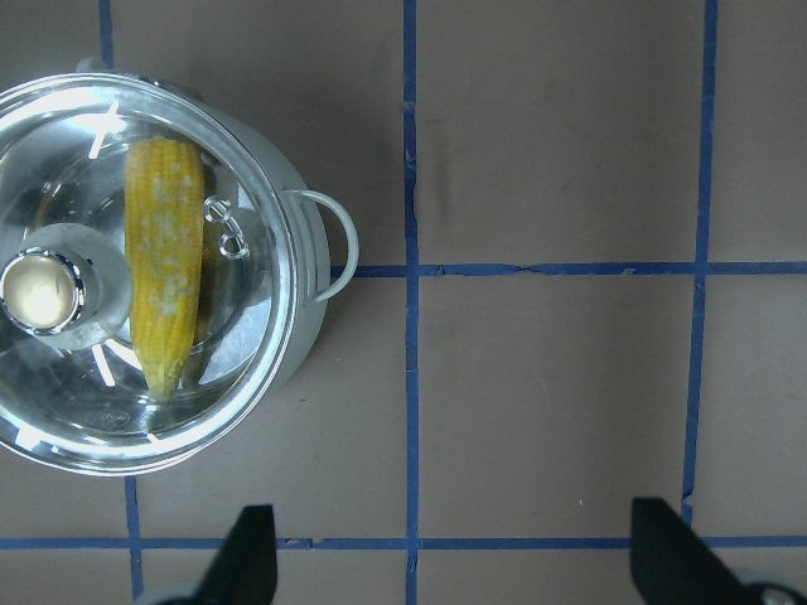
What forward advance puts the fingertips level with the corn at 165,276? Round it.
24 cm
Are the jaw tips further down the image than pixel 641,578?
no
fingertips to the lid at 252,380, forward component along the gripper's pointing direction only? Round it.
20 cm
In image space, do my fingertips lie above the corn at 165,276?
no
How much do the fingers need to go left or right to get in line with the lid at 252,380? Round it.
11 cm to the left
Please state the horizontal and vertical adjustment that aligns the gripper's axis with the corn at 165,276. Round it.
17 cm to the left; 5 cm up
